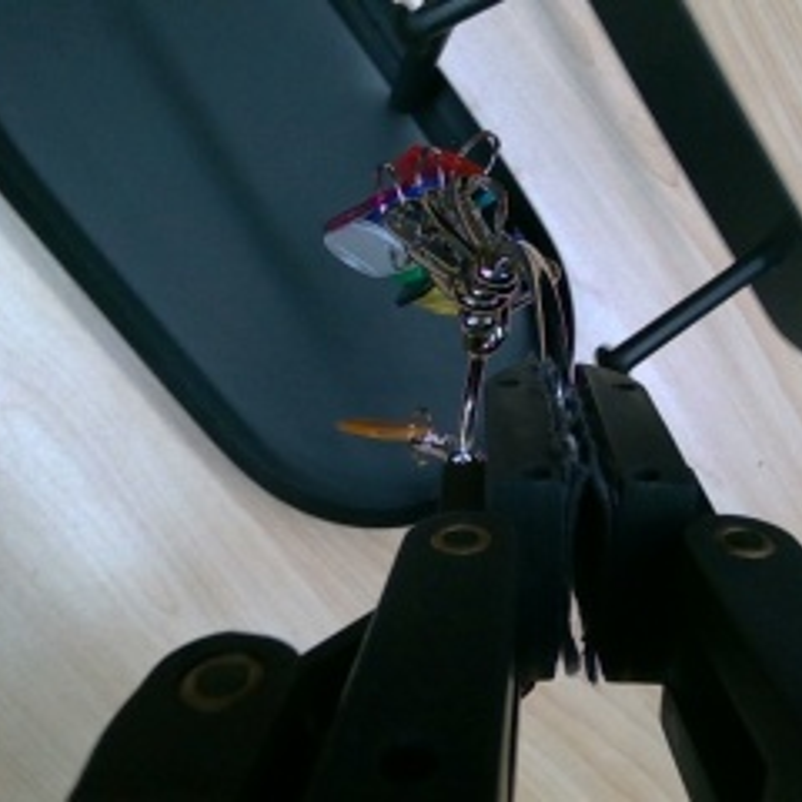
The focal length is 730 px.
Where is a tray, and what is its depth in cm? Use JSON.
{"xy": [128, 165], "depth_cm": 27.8}
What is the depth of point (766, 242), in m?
0.140
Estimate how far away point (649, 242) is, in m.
0.340
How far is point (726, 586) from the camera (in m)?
0.067
